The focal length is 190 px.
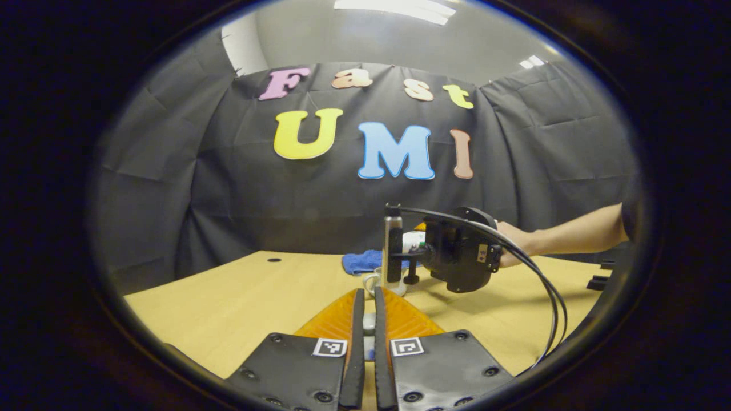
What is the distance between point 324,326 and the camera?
0.08m

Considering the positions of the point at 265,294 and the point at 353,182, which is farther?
the point at 353,182

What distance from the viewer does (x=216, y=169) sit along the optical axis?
0.69 m

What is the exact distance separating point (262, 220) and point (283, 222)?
0.11 meters

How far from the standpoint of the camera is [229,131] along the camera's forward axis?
0.70 metres

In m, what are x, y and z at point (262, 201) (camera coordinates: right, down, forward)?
(-0.495, -0.041, 0.750)

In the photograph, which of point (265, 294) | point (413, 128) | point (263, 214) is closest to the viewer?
point (265, 294)

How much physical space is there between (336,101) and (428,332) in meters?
1.07

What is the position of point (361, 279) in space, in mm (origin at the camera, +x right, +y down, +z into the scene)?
(-25, 235, 513)

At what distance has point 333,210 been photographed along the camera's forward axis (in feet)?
2.61

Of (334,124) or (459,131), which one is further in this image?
(459,131)

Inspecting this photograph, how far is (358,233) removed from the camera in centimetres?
81.7

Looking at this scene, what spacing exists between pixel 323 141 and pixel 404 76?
0.80 meters

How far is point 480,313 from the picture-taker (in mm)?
247

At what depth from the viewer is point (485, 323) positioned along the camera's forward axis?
20.6cm

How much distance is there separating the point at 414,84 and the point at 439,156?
2.023 feet

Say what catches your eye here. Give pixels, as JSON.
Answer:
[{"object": "wooden table", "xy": [228, 308]}]

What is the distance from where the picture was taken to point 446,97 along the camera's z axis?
35.67 inches
